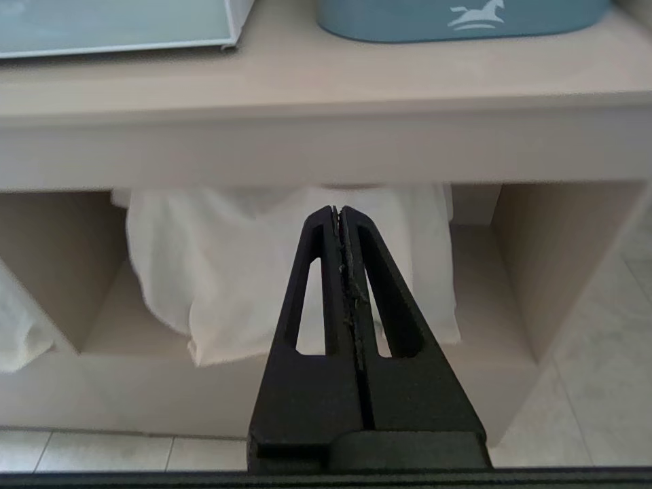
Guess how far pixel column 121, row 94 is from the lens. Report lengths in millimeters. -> About 440 mm.
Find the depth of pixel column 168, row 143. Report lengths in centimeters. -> I'd estimate 45 cm.
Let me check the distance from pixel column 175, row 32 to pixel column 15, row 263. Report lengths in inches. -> Somewhere around 17 in.
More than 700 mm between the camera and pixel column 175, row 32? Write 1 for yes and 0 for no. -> 0
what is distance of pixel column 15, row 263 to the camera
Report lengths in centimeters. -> Roughly 64 cm from the viewpoint.
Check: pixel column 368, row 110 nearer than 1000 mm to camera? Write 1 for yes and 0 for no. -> 1
